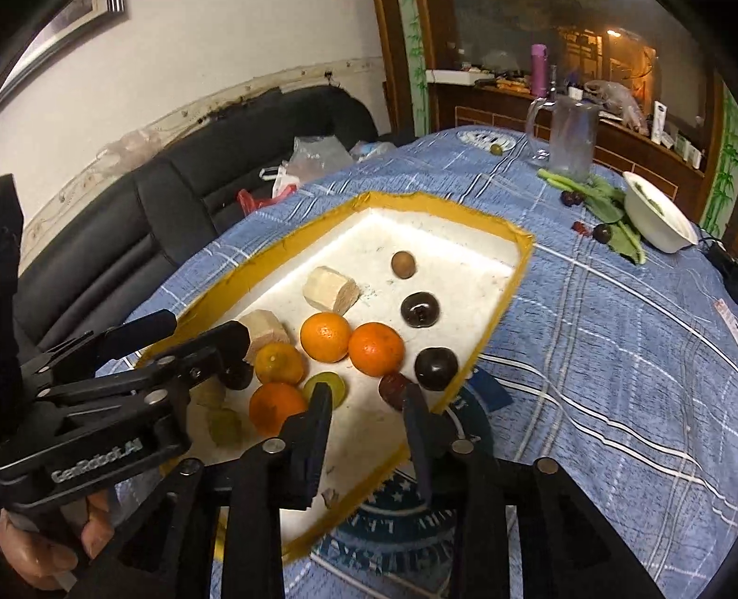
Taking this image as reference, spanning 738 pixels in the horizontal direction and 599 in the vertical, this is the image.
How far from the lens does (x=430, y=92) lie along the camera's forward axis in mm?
1047

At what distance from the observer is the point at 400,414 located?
16.5 centimetres

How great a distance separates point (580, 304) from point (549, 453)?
0.139m

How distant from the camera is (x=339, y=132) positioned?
109.2 centimetres

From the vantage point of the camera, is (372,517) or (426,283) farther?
(426,283)

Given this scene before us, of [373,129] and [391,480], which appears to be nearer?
[391,480]

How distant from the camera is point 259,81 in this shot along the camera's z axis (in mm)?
928

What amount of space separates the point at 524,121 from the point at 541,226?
0.919 meters

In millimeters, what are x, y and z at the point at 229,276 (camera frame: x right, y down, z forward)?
(-117, -21, 222)

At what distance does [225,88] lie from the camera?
2.772 feet

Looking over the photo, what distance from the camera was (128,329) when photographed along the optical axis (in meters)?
0.129

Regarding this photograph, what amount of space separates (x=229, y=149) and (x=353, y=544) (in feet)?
3.585

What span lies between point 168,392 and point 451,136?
2.017 ft

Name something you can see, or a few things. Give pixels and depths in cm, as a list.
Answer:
- tray [443, 204]: 25.2 cm

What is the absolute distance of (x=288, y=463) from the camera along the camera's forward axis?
7.0 cm

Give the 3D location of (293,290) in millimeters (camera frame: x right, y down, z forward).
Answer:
(-68, -9, 252)

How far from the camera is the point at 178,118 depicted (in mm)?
770

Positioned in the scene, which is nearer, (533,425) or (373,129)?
(533,425)
